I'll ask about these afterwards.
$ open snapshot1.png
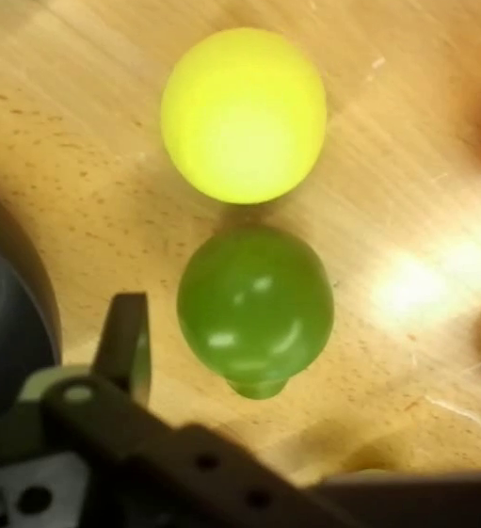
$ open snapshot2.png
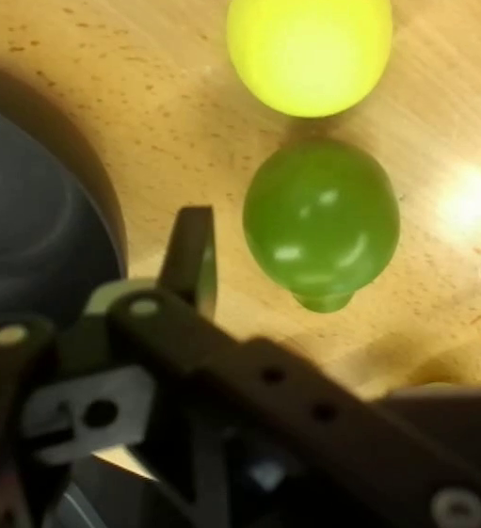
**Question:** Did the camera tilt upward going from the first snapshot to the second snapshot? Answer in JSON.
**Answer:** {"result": "no"}

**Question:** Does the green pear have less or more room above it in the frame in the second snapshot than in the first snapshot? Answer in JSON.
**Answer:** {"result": "less"}

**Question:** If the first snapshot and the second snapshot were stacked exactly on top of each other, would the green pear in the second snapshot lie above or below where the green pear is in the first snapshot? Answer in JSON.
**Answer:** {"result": "above"}

